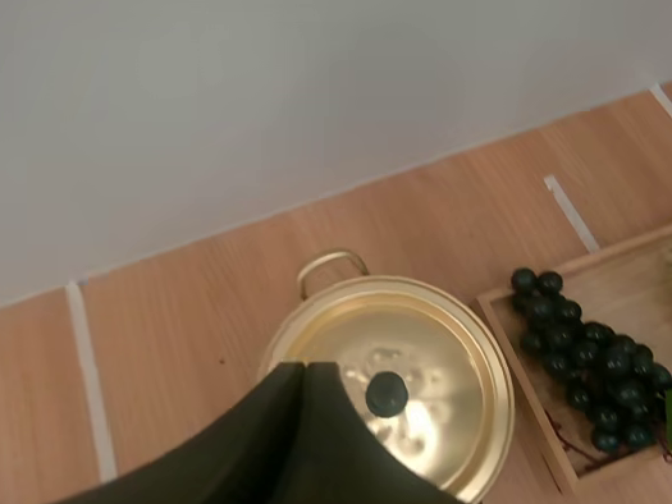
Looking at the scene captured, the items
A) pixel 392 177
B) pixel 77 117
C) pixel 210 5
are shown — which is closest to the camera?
pixel 210 5

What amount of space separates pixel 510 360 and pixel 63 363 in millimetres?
366

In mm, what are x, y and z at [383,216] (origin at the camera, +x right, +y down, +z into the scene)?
(45, -33, 467)

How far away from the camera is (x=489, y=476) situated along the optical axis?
0.303 meters

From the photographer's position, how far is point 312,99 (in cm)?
35.7

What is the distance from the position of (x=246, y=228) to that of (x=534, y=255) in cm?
26.5

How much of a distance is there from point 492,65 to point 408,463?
1.009 feet

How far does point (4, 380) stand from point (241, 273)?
210mm

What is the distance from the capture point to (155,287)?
0.449m

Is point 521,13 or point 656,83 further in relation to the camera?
point 656,83

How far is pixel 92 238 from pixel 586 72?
458 mm

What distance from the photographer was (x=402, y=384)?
0.304 m

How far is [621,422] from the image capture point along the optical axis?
341 millimetres

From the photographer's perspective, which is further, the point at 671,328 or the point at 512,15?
the point at 671,328

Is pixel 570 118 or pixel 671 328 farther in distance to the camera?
pixel 570 118

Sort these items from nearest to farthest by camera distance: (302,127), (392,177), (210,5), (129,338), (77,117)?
(210,5), (77,117), (302,127), (129,338), (392,177)

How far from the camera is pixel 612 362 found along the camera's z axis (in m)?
0.336

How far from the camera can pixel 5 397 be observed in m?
0.414

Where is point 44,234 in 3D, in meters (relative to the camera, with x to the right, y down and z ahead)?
(-0.218, -0.013, 0.382)

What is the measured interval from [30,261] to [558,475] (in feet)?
1.440

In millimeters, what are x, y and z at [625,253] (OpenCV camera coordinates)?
(255, 2, 423)

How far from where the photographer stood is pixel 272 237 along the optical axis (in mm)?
464

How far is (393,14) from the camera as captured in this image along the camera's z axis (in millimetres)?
315
